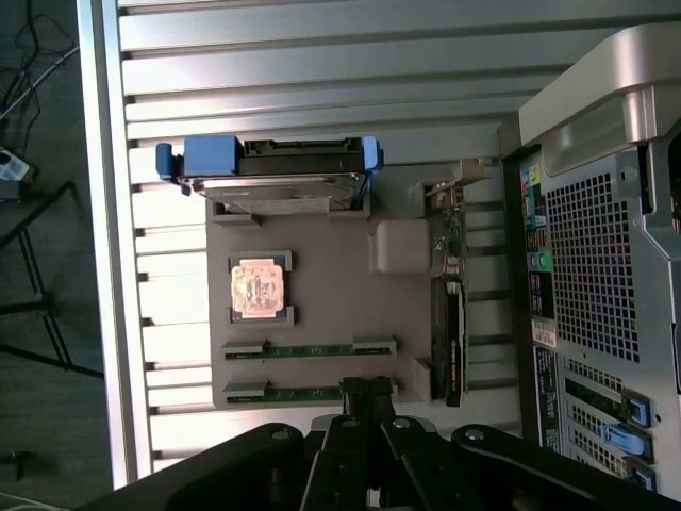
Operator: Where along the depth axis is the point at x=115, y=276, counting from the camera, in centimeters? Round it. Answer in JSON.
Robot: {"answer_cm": 37}
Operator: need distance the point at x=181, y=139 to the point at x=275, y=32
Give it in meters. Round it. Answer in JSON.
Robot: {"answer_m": 0.13}
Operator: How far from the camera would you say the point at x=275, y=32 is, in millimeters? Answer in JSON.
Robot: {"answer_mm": 372}
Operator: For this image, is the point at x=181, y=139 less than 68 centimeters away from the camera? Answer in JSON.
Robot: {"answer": true}
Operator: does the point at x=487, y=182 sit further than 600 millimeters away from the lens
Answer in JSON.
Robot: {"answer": false}
